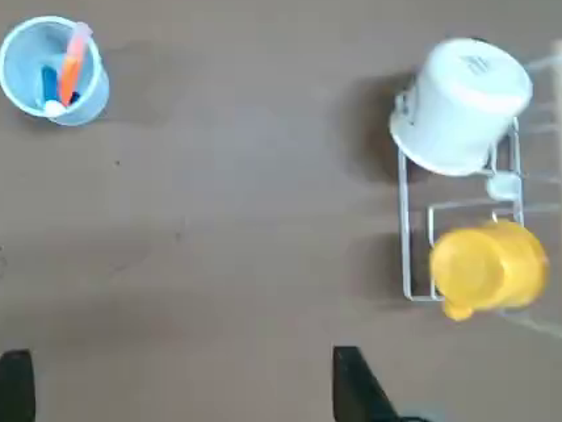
[INFO] the yellow IKEA cup at (490,267) camera range: 40.0 centimetres
[INFO] the yellow IKEA cup at (490,267) left or right of hand: right
